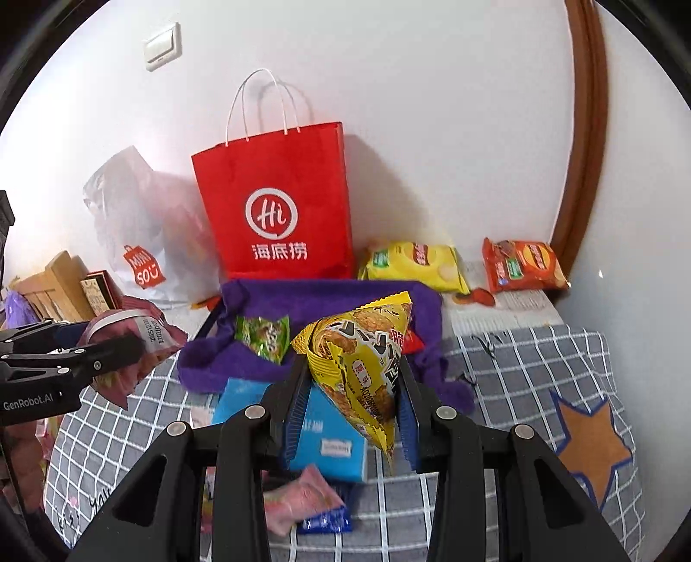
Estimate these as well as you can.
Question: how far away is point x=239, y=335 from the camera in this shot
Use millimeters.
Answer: 357 millimeters

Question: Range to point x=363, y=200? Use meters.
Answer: 0.465 meters

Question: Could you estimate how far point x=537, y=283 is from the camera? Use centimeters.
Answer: 42.7 centimeters

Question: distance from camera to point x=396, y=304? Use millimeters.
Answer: 126 millimeters

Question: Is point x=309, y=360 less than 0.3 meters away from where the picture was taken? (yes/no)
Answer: Yes

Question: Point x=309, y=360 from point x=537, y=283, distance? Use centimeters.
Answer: 50.0 centimeters

